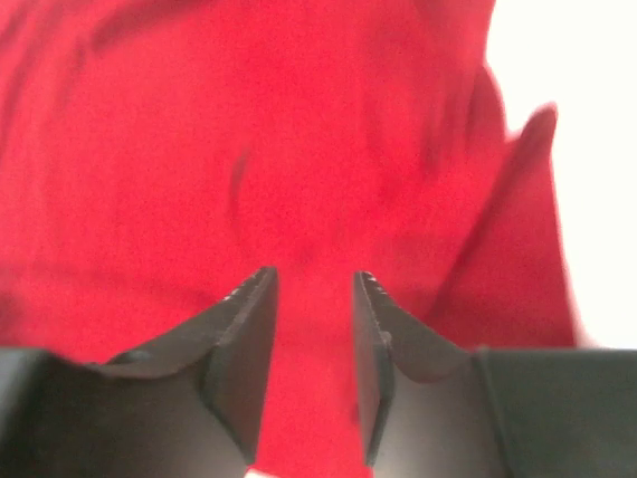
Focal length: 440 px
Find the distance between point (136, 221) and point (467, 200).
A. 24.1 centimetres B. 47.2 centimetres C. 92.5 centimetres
A
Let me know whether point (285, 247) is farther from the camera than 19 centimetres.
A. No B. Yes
B
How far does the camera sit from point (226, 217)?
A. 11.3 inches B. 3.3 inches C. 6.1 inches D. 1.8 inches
A
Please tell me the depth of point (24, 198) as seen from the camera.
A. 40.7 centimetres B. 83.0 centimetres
A
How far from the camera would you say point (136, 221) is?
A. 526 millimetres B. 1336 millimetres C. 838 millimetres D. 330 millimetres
D
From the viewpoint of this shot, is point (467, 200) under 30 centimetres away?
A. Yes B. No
A
